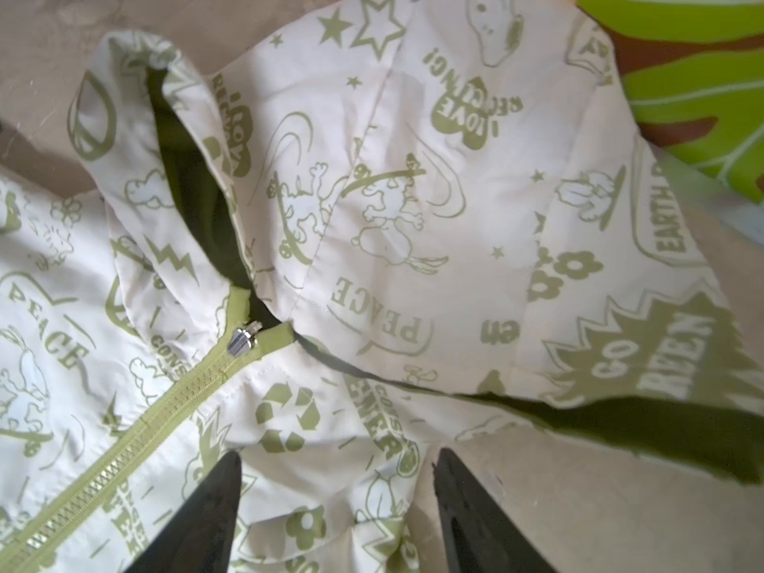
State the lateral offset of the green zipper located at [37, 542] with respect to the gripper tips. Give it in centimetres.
I'd say 15.0 cm left.
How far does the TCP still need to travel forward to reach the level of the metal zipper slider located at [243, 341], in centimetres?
The metal zipper slider located at [243, 341] is 6.1 cm ahead.
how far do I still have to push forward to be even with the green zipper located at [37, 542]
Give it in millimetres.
26 mm in the pointing direction.
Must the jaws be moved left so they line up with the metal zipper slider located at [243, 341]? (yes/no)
Yes.
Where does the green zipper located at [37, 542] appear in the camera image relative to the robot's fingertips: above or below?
The green zipper located at [37, 542] appears below the robot's fingertips in the camera image.
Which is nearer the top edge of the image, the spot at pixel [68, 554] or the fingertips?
The fingertips are nearer the top of the image than the spot at pixel [68, 554].
